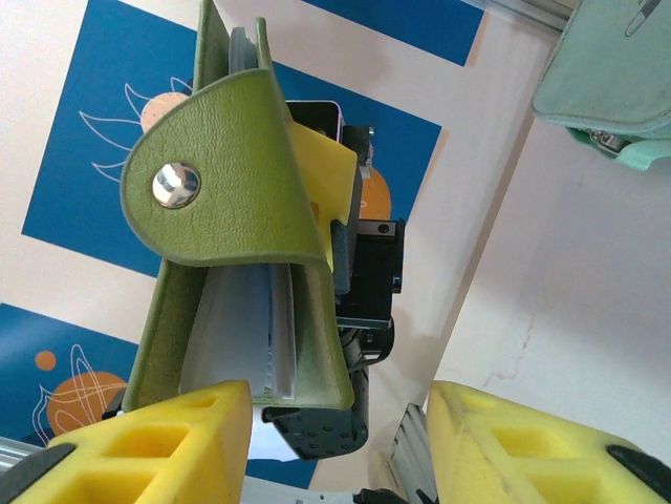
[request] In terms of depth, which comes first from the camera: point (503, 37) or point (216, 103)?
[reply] It's point (216, 103).
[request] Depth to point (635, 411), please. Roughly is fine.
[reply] The depth is 13 inches.
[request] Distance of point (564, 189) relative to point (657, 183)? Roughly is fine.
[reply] My estimate is 6 inches.
